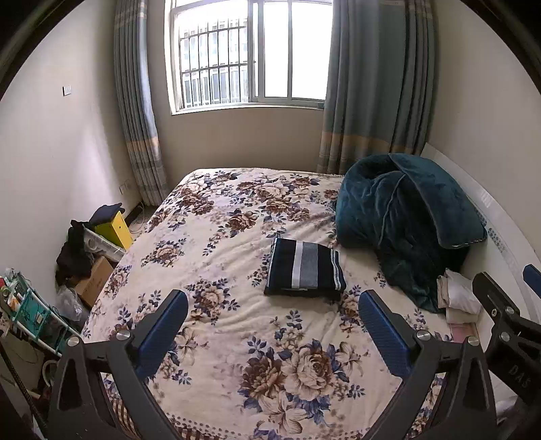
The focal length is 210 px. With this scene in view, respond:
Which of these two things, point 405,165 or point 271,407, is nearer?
point 271,407

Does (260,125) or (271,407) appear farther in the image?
(260,125)

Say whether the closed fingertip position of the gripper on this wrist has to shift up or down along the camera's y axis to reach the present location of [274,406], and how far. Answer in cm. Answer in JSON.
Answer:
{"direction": "down", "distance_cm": 51.4}

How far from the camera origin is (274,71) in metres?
1.41

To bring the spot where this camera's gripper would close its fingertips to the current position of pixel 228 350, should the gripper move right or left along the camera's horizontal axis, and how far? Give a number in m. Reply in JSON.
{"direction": "left", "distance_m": 0.150}

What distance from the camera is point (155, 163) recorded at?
5.953 ft

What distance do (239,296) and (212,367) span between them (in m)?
0.31

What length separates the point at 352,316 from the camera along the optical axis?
72.5 centimetres

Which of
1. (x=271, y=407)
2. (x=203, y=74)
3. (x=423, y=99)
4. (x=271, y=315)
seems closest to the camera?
(x=271, y=407)

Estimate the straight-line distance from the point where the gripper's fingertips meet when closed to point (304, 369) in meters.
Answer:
0.64

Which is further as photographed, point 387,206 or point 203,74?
point 203,74

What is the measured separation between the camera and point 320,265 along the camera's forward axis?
84.9cm

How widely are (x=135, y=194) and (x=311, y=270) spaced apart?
221.7cm

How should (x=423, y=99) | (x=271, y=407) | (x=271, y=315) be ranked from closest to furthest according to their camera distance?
(x=271, y=407), (x=271, y=315), (x=423, y=99)

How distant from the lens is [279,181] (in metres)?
1.48

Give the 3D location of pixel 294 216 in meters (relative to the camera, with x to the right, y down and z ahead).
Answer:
(0.132, -0.082, 1.190)

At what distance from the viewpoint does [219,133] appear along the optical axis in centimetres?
173.7

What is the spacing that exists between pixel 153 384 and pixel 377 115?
2.08 metres

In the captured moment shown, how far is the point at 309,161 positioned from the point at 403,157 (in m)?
0.91

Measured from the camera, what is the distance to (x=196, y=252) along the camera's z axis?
0.98 metres

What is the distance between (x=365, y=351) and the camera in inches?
23.89

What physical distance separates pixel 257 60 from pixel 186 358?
2.05 m

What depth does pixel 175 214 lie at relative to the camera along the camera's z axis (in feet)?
4.00

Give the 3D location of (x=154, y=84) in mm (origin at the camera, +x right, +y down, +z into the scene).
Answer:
(-1149, -1438, 1433)

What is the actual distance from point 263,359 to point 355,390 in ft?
1.11

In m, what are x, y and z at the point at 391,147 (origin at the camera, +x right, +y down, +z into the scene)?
(1.006, -0.693, 1.429)

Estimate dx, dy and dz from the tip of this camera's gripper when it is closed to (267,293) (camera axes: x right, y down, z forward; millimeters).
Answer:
(-14, 222, 689)
